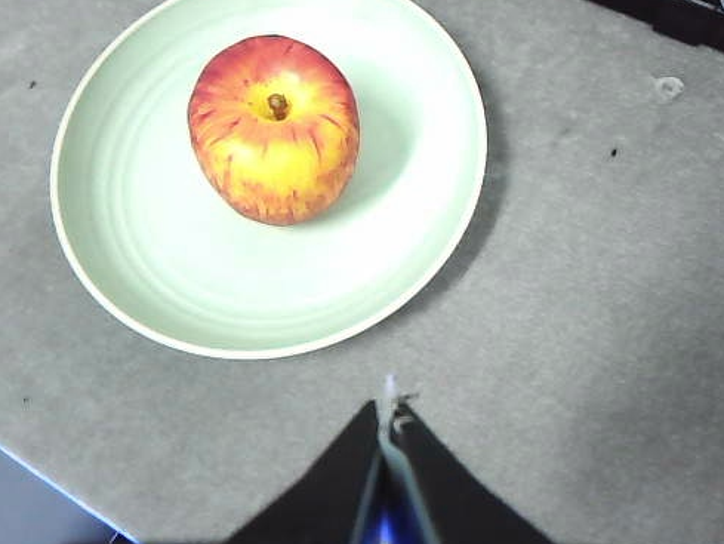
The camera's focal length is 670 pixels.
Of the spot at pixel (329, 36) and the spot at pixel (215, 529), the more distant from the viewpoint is the spot at pixel (329, 36).
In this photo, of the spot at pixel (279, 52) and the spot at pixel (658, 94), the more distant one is the spot at pixel (658, 94).
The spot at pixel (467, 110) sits 308 mm from the camera.
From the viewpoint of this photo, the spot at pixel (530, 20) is 347 mm away.
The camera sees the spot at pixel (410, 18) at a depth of 326 mm.
